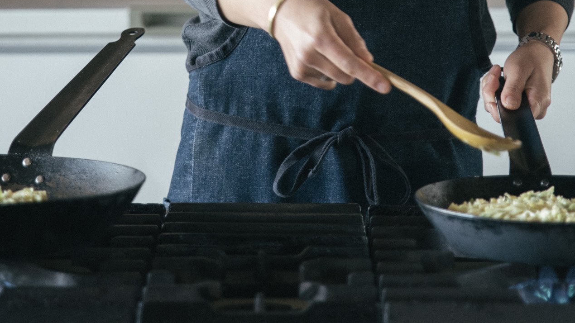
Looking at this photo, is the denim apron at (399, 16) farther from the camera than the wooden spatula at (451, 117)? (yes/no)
Yes.

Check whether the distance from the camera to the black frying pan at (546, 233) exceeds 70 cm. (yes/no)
Yes.

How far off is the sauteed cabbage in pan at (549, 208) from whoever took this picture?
124.8 cm.

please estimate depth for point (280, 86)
159.4 cm.

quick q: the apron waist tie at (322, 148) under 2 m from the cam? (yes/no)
Yes.

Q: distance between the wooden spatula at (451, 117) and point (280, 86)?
37.3 cm.

